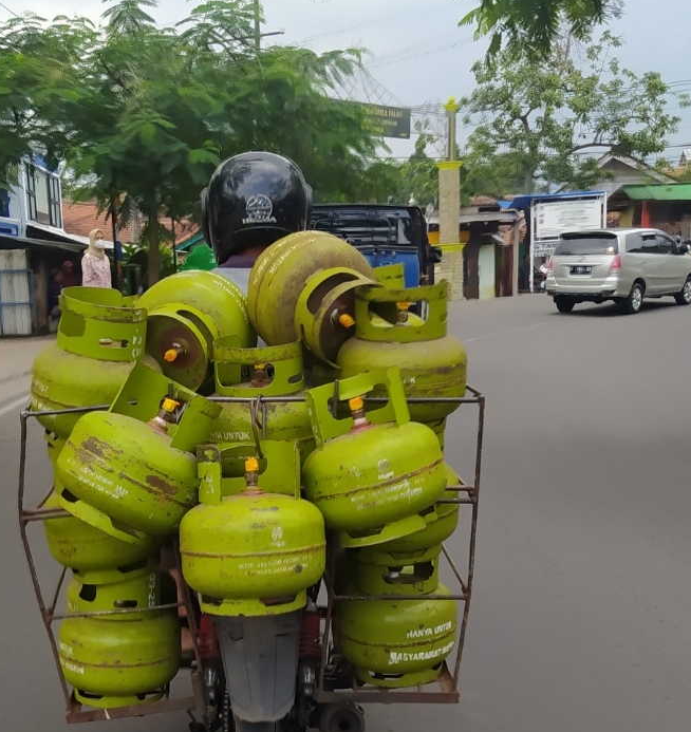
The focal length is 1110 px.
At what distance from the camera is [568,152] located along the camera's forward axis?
4481cm

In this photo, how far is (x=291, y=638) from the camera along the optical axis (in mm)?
2831

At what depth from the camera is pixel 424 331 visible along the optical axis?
3.08 meters

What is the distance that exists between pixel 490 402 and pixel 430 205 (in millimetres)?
36310

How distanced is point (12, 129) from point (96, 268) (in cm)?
310

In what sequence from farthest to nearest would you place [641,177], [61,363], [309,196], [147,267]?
[641,177] → [147,267] → [309,196] → [61,363]

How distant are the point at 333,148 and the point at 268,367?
610 inches

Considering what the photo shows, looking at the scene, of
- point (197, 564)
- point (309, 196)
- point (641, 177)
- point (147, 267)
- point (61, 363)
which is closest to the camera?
point (197, 564)

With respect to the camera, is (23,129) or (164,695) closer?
(164,695)

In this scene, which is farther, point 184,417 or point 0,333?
point 0,333

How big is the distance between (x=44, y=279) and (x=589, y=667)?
20879mm

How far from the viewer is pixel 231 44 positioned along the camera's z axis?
58.8ft

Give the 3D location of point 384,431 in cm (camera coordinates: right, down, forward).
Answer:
(9, 16, 273)

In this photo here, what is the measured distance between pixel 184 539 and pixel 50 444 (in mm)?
749

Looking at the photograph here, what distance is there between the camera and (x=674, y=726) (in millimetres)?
3836

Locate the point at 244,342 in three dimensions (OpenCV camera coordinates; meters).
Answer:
(-0.31, -0.07, 3.41)

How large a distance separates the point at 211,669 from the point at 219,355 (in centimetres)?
88

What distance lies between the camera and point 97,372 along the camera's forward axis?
9.70 feet

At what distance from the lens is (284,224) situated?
407 cm

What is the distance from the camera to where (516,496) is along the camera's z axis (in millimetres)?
7438

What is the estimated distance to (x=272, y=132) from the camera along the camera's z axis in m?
17.5

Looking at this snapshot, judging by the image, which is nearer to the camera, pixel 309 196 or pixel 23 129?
pixel 309 196

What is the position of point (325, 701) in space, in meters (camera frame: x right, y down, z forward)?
(-0.05, 0.94, 3.03)
